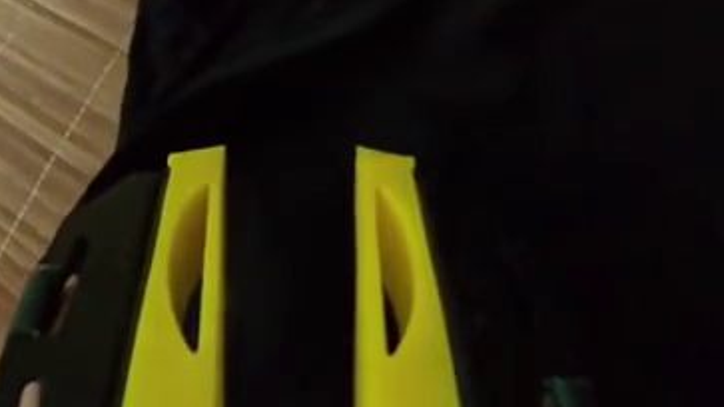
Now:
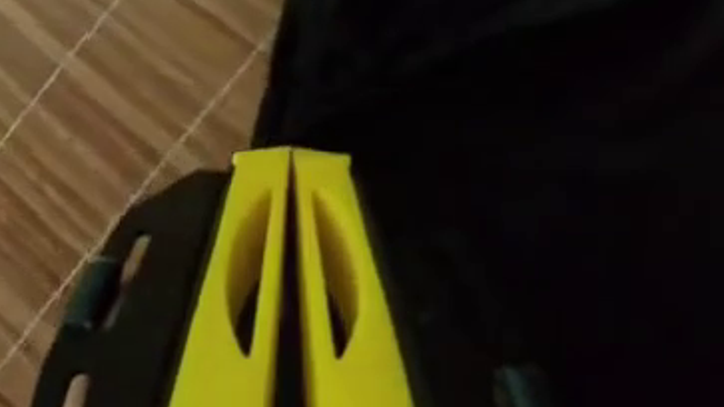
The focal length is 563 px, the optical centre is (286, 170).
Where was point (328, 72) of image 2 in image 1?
[177, 56]
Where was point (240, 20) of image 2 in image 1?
[105, 27]
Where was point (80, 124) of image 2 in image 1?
out of view
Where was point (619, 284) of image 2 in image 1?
[484, 197]
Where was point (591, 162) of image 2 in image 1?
[433, 86]
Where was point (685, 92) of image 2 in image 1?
[530, 3]
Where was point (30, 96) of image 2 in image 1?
out of view
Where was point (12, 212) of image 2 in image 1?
out of view
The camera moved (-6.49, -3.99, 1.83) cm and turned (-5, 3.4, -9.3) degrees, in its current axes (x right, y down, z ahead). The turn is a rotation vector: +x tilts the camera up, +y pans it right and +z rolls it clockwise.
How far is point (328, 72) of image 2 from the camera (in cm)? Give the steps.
In image 1: (177, 56)
Lens distortion: small
Corrected for the turn = (177, 56) rotated by (5, -3.4, 9.3) degrees = (164, -17)
Parallax in x = 164 - 328 = -164 px
Pixels from centre = 164 - 286 = -122 px
Depth = (focal length * move right - pixels from centre * move ahead) / parallax = (563 * (-6.49) - (-122) * 1.83) / (-164) = (-3653.87 - (-223.26)) / (-164) = -3430.61 / (-164) = 20.9 cm
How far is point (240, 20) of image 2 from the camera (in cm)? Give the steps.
In image 1: (105, 27)
Lens distortion: too large to triangulate
Estimated depth ~ 21.8 cm
